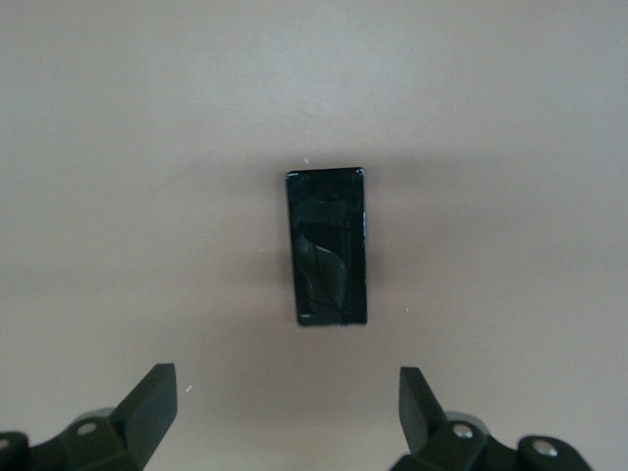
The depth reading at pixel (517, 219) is 14.3in.
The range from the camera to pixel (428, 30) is 12.5in.
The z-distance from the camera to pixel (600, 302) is 15.2in.
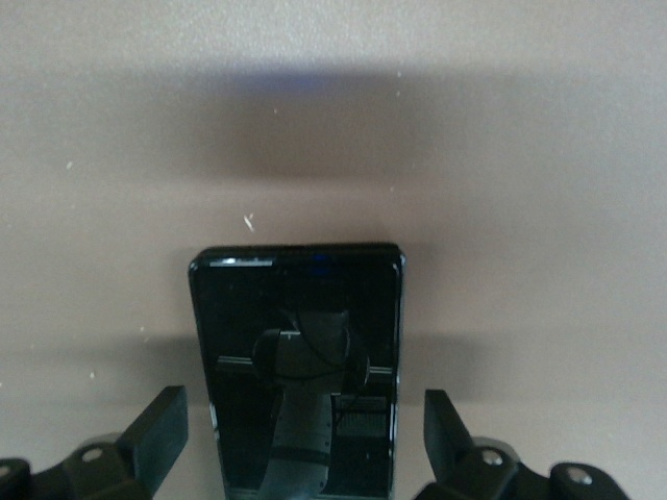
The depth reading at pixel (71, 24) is 4.3in.
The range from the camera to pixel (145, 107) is 4.7in.
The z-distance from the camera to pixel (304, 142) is 4.9in.
